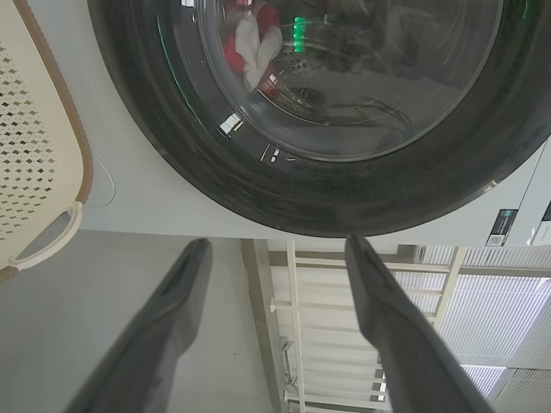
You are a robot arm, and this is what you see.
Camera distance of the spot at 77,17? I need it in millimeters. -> 381 mm
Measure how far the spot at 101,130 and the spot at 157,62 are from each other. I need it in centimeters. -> 14.3 cm
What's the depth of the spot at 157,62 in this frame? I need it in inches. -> 13.9 in
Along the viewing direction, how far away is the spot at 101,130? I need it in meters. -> 0.438 m
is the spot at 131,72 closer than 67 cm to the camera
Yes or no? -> yes
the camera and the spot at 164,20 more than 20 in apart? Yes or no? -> no
